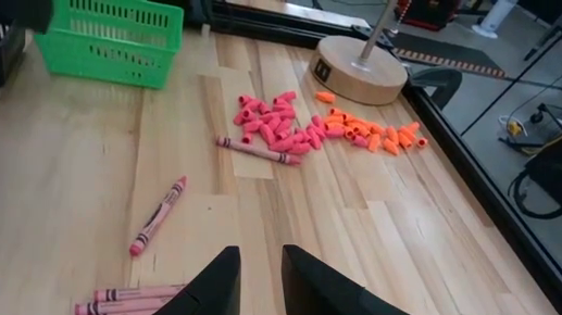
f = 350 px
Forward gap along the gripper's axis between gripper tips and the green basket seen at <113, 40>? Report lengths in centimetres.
about 29.7 centimetres
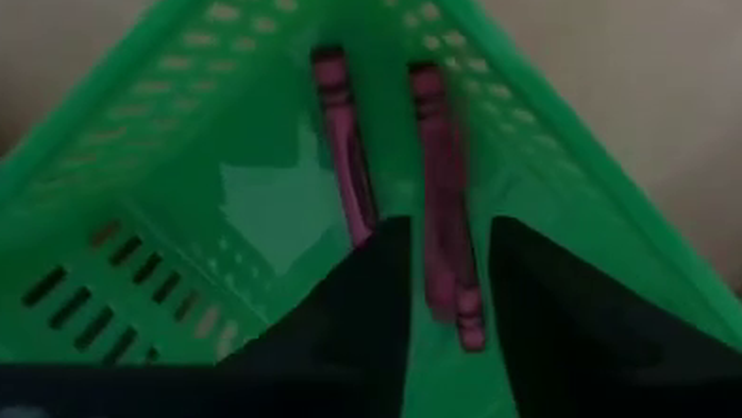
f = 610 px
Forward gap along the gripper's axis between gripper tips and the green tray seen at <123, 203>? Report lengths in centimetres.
about 5.1 centimetres
